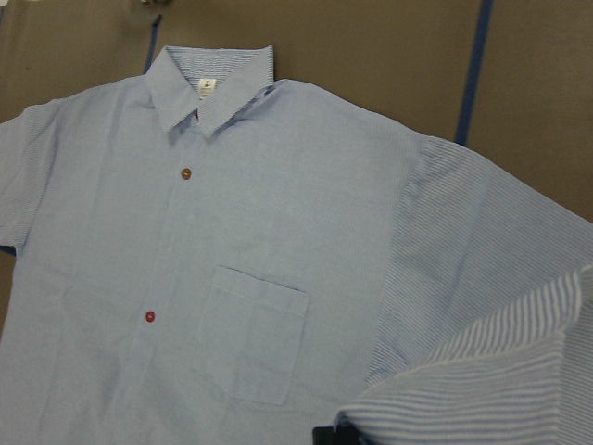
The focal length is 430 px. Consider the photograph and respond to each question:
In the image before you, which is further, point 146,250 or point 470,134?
point 146,250

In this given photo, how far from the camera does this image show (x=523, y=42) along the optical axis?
1.160 ft

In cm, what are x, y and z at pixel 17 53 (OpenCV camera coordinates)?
(-46.0, -27.5, 69.9)

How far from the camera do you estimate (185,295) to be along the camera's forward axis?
464 mm

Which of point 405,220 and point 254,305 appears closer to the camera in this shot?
point 405,220

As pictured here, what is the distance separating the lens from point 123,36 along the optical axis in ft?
1.913

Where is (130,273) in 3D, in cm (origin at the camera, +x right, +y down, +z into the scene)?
(-19.8, 6.1, 50.6)

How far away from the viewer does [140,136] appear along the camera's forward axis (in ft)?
1.768

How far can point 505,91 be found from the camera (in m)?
0.354

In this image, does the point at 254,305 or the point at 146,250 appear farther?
the point at 146,250

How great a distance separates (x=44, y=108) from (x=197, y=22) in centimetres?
28.9

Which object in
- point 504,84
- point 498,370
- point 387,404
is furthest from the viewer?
point 504,84

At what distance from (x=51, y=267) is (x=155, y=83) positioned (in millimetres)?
282

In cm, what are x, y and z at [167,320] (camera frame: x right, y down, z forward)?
(-14.2, 10.8, 46.8)

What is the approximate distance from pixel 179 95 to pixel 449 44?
0.306 m

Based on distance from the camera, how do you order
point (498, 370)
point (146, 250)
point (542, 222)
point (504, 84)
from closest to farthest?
point (498, 370)
point (542, 222)
point (504, 84)
point (146, 250)

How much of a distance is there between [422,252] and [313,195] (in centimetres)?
11.7

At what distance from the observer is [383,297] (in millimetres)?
371

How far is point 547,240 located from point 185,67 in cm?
43.2

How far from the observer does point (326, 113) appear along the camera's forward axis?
1.395 ft

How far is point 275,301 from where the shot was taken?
1.358 feet

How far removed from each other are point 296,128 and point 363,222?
0.124m

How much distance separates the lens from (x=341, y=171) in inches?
16.03
